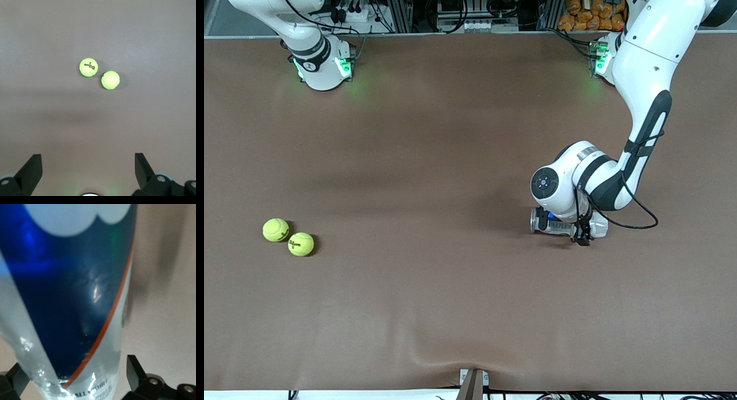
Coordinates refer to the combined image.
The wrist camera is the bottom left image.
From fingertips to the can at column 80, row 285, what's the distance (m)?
0.096

